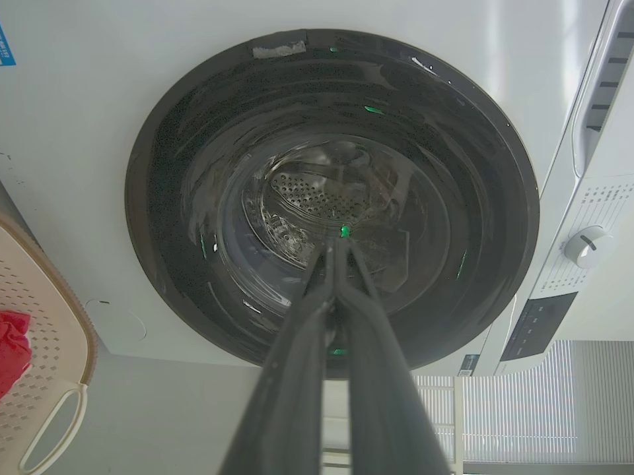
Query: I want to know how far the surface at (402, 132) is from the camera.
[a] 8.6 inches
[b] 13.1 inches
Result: [b]
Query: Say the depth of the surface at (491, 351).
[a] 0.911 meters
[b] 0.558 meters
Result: [b]
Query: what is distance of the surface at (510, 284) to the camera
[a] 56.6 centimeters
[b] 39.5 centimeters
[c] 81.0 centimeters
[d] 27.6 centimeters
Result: [b]
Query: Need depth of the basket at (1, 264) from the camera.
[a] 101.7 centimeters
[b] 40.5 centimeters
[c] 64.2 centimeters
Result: [b]
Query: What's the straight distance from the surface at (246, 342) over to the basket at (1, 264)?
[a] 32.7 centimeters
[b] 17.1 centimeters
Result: [a]
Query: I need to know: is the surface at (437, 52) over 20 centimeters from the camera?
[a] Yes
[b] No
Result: [a]
